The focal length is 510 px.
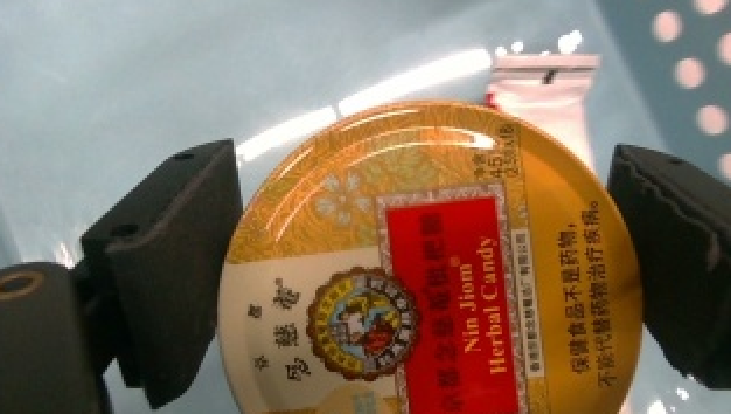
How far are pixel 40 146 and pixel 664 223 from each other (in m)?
0.15

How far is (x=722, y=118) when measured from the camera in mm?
136

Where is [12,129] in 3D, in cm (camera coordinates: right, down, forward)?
(-9.5, -2.1, 14.0)

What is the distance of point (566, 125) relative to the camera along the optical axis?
0.14 metres

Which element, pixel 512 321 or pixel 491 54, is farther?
pixel 491 54

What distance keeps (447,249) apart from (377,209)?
1.1 centimetres

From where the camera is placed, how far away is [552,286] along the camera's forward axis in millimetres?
72

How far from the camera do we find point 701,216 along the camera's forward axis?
66mm

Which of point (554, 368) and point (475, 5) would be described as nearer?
point (554, 368)

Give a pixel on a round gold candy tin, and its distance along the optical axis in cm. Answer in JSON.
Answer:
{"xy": [423, 302], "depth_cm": 7.1}

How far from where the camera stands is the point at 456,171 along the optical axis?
0.07m

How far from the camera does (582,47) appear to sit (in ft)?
0.53

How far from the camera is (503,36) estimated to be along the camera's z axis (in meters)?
0.16

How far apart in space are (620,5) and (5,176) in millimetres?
183

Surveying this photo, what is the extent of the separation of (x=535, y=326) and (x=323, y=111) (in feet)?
0.32

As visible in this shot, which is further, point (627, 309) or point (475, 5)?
point (475, 5)

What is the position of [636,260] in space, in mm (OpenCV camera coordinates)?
(41, 8, 74)

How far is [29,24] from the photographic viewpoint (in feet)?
0.47

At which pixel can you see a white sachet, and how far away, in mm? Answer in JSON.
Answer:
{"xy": [542, 87], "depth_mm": 145}
